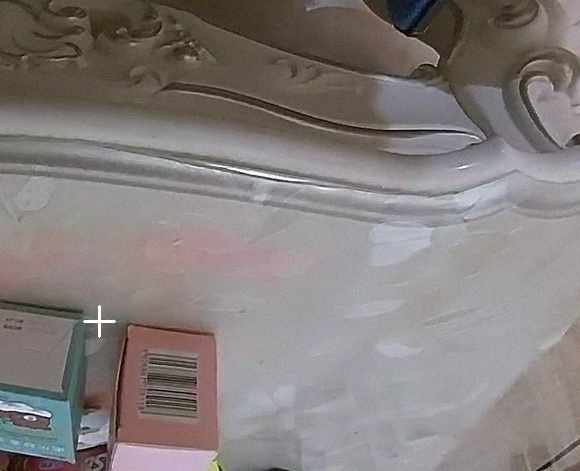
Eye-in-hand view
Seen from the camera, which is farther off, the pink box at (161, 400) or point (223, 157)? pink box at (161, 400)
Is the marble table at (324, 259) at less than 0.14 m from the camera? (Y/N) N
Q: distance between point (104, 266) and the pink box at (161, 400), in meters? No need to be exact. 0.07
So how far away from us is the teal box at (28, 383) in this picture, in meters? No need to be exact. 0.21
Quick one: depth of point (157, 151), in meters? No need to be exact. 0.19
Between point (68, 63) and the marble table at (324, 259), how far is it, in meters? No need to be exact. 0.17
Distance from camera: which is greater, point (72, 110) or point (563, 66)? point (563, 66)
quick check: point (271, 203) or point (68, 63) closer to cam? point (271, 203)
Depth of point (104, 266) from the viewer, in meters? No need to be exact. 0.22
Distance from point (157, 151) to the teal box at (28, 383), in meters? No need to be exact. 0.12
